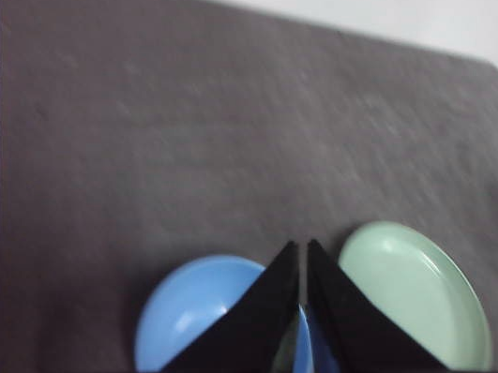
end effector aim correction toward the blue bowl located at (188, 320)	Left 4 inches / down 7 inches.
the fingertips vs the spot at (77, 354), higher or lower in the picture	Higher.
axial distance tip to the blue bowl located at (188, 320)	7 inches.
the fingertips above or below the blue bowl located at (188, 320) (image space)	Above.
